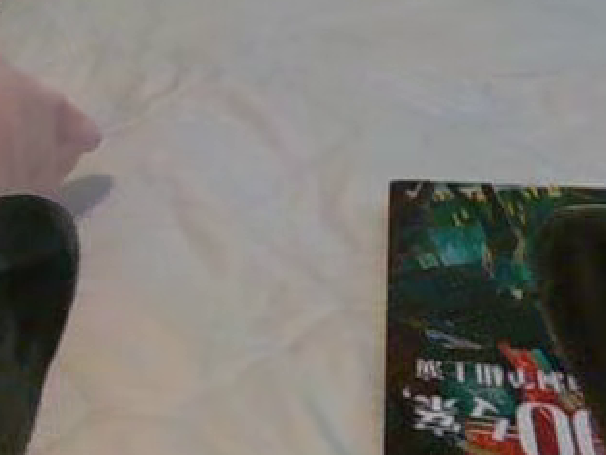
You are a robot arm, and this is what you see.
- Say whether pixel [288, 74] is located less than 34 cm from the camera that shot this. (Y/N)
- N
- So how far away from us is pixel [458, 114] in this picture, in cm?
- Approx. 48.6 cm
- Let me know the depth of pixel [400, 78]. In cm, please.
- Approx. 52.6 cm
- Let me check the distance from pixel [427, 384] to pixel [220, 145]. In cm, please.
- Approx. 21.5 cm
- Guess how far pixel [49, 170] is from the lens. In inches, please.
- Approx. 14.3 in
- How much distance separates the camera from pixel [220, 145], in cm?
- Approx. 47.3 cm
